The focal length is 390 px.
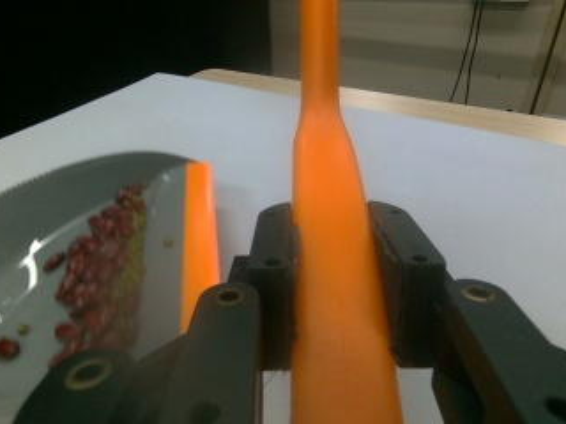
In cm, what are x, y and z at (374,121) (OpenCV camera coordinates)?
(9.1, -9.1, 37.9)

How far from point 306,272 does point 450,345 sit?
0.111 feet

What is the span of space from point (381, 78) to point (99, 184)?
1.343 m

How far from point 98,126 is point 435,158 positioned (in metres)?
0.361

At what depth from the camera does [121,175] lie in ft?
0.944

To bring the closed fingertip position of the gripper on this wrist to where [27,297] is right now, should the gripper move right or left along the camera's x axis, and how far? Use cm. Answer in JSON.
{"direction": "left", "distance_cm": 15.7}

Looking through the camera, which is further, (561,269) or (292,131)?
(292,131)

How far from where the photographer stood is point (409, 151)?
327 mm

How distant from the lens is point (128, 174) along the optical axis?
11.37 inches

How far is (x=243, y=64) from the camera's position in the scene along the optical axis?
4.040 feet

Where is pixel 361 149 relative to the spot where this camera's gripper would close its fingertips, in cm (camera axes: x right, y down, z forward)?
(5.7, -6.2, 22.4)

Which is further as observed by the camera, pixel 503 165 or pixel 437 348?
pixel 503 165

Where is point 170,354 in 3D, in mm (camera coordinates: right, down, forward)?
(-20, 25, 68)

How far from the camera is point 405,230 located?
9.0 cm

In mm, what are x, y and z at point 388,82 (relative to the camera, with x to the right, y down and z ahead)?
(394, -486, 1422)

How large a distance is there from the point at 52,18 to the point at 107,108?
0.416 meters

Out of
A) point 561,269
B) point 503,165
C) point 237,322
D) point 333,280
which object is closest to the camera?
point 237,322

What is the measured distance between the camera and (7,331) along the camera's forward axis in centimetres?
20.3

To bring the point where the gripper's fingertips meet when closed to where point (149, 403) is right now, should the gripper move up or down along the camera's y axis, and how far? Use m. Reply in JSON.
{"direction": "down", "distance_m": 0.023}

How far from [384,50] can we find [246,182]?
4.120 ft

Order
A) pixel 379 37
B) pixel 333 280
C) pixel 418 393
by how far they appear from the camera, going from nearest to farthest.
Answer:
pixel 333 280 < pixel 418 393 < pixel 379 37

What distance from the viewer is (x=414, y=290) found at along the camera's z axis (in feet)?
0.247

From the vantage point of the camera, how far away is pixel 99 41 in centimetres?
82.4

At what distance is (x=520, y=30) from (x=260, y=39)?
0.811 metres

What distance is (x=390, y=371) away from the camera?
73 millimetres

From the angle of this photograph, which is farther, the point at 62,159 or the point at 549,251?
the point at 62,159

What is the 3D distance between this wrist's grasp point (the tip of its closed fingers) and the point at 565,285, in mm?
169
